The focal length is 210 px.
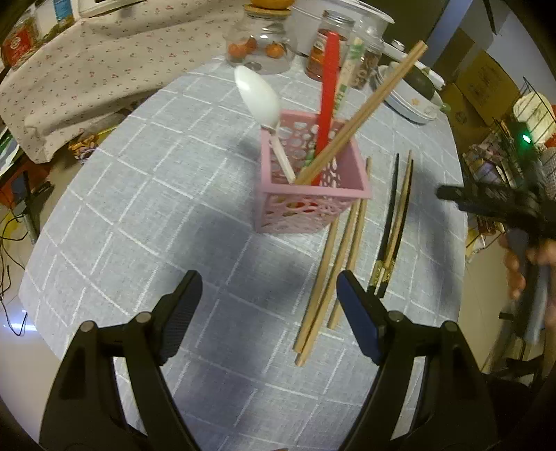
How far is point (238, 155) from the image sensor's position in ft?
0.81

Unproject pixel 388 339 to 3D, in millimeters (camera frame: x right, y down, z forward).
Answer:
(46, 46, 63)

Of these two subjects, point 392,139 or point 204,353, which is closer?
point 204,353

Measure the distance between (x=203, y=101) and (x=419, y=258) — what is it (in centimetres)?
38.3

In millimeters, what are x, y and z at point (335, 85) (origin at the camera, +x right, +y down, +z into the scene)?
(49, -98, 128)

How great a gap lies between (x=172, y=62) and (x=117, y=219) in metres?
0.45

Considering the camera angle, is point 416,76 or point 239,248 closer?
point 239,248

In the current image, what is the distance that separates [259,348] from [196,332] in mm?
61

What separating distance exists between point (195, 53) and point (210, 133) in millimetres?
372

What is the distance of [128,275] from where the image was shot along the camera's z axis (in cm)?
17.8

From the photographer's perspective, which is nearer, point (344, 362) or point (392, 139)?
point (344, 362)

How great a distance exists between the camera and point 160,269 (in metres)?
0.19

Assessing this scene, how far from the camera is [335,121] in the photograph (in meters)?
0.15

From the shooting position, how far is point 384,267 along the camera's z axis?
0.22 metres

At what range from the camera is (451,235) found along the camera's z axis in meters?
0.26

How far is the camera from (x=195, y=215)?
8.37 inches

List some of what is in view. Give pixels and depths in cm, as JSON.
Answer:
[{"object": "white plastic spoon", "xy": [259, 96], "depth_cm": 12.2}, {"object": "red stick", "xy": [328, 100], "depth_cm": 13.6}, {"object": "pink perforated plastic holder", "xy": [312, 190], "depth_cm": 12.9}]

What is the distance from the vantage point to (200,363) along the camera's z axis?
0.527 ft
